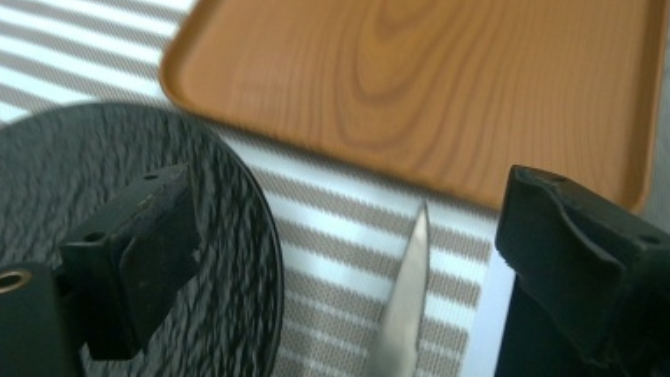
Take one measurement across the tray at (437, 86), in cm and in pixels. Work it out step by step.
Actual size ≈ 26.5 cm
Edges: (171, 99), (656, 99)
Apparent size = 656 − 171 = 485 px
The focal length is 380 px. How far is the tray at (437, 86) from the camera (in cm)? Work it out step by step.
Depth = focal length × actual size ÷ apparent size = 380 × 26.5 ÷ 485 = 20.8 cm
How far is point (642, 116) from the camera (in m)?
0.201
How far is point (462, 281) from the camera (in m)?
0.184
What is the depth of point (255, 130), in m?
0.212
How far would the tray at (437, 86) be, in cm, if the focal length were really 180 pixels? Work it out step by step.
Depth = focal length × actual size ÷ apparent size = 180 × 26.5 ÷ 485 = 9.8 cm
